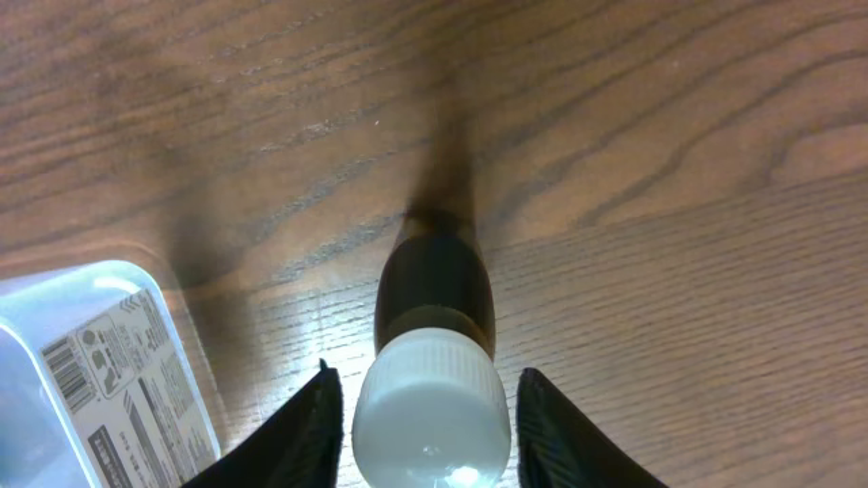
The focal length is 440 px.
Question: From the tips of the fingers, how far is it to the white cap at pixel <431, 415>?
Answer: The white cap at pixel <431, 415> is 0.018 meters away.

